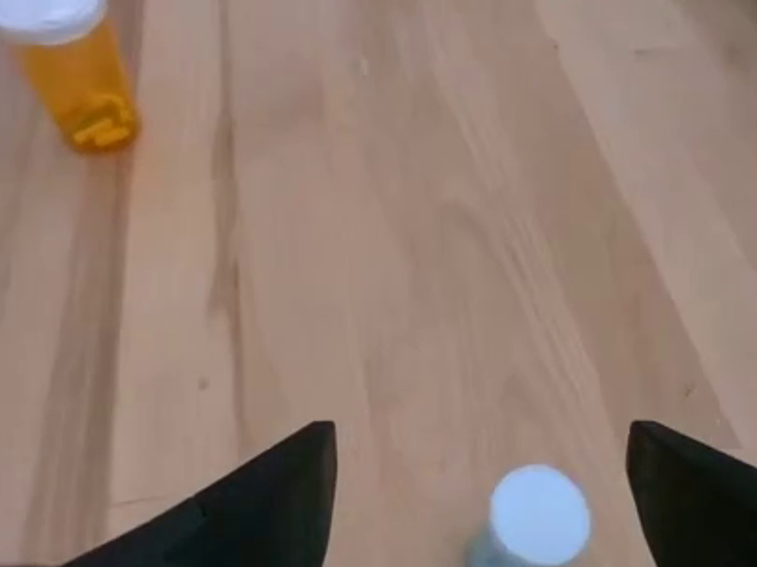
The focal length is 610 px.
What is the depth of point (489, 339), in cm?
25.3
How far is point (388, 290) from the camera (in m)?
0.263
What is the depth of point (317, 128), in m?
0.310
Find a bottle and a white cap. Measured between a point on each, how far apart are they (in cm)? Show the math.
Bottle: pixel (59, 30), depth ≈ 23.7 cm
White cap: pixel (538, 502), depth ≈ 15.8 cm
Difference across the image ≈ 23.9 cm
Depth difference = 23.7 - 15.8 = 7.9 cm
Straight-line distance = √(difference across the image² + depth difference²) = √(23.9² + 7.9²) = 25.2 cm
